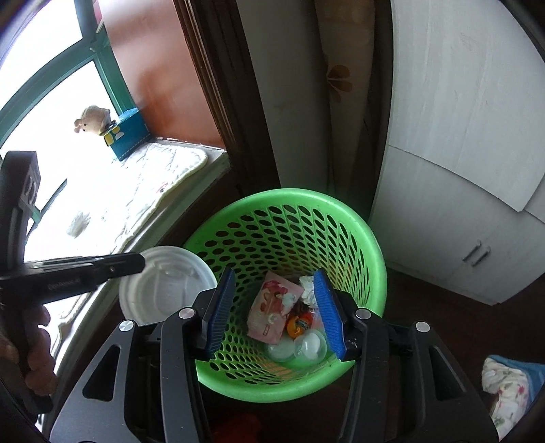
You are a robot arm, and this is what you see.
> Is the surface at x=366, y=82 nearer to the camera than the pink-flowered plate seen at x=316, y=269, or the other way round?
not found
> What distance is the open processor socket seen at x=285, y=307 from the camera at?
no open processor socket visible
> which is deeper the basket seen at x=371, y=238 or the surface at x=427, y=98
the surface at x=427, y=98
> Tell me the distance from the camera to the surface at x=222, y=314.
approx. 8.5 cm
